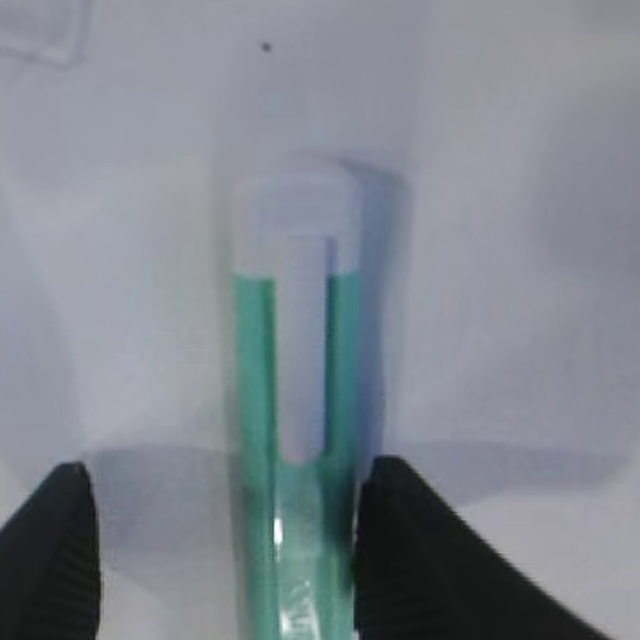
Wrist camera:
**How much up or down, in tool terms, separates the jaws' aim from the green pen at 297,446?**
up: 12 millimetres

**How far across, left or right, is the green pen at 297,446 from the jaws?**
right: 10 millimetres

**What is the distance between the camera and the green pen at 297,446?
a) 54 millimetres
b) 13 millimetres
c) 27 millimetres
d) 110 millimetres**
d

